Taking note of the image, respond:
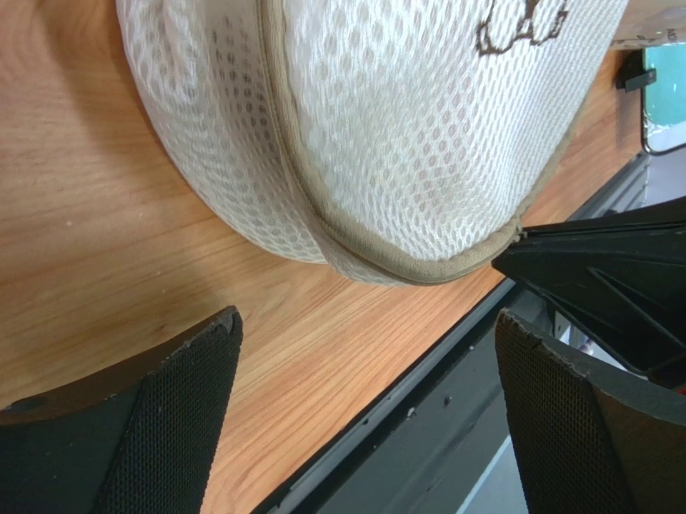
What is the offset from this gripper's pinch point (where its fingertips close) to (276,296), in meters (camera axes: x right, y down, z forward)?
(-0.032, -0.006, 0.025)

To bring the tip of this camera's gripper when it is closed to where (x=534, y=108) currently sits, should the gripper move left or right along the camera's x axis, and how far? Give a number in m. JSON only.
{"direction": "right", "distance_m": 0.057}

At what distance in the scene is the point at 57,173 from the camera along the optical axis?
11.6 cm

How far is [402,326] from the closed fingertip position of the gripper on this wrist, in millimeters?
97

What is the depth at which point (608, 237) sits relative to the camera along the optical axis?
0.174 m

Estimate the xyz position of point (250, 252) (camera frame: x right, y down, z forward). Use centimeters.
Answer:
(-3.2, -0.2, 16.2)

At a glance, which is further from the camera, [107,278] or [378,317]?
[378,317]

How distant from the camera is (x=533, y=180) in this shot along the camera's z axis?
0.180 metres

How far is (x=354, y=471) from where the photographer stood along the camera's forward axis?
229 mm

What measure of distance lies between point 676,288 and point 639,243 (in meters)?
0.025

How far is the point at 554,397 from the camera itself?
0.322ft

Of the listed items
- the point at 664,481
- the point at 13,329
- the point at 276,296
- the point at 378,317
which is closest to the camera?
the point at 664,481

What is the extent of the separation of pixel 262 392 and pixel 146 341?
5.3cm

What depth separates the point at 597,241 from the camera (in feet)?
0.576

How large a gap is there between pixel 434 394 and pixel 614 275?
5.30 inches

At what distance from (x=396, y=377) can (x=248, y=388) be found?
99 millimetres

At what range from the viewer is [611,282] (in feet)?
0.592

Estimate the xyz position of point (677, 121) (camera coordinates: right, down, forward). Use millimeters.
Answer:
(355, -145, 469)

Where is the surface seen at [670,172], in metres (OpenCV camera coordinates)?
(0.485, -0.126, 0.656)

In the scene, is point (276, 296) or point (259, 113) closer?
point (259, 113)

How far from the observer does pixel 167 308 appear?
143 mm

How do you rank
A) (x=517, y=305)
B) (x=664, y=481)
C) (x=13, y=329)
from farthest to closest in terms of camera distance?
1. (x=517, y=305)
2. (x=13, y=329)
3. (x=664, y=481)

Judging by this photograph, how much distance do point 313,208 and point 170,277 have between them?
6.0 centimetres

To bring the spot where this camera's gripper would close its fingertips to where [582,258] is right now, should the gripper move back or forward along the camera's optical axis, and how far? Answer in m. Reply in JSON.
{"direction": "forward", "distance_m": 0.030}

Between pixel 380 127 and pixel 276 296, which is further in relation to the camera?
pixel 276 296

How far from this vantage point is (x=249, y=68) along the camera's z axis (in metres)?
0.095

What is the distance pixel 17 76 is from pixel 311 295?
115 millimetres
